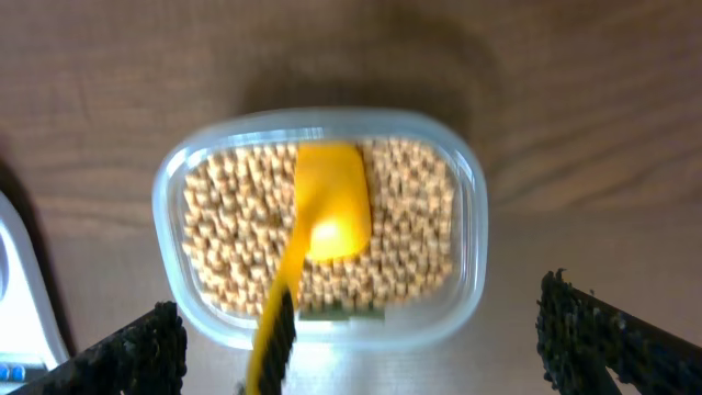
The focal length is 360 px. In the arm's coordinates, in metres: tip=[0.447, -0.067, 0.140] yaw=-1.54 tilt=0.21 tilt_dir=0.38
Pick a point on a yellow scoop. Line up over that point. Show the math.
Yellow scoop: at (330, 236)
Where the gripper would land: (360, 229)
Offset right in the image ≈ -0.014 m
Offset up in the image ≈ -0.002 m
Image right, in the arm's axes = (cos(yaw), sin(yaw)) = (cos(-1.54), sin(-1.54)) = (0.031, -1.000)
Image up, in the arm's axes = (-sin(yaw), cos(yaw)) = (1.000, 0.031)
Move = offset right × image right + offset up × image up = -0.014 × (0.031, -1.000) + (-0.002) × (1.000, 0.031) = (-0.002, 0.014) m
Target = tip + move = (0.447, -0.067) + (-0.002, 0.014) = (0.445, -0.053) m
Length of the move = √((-0.002)² + 0.014²) = 0.014 m
Already lined up (within 0.02 m)? 0.014 < 0.02, so yes
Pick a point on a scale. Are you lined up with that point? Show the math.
Scale: at (33, 347)
Where the gripper would land: (360, 229)
Offset right in the image ≈ -0.256 m
Offset up in the image ≈ -0.123 m
Image right, in the arm's axes = (cos(yaw), sin(yaw)) = (cos(-1.54), sin(-1.54)) = (0.031, -1.000)
Image up, in the arm's axes = (-sin(yaw), cos(yaw)) = (1.000, 0.031)
Move = offset right × image right + offset up × image up = -0.256 × (0.031, -1.000) + (-0.123) × (1.000, 0.031) = (-0.131, 0.252) m
Target = tip + move = (0.447, -0.067) + (-0.131, 0.252) = (0.316, 0.185) m
Length of the move = √((-0.131)² + 0.252²) = 0.284 m
Lined up (within 0.02 m)? 0.284 ≥ 0.02, so no
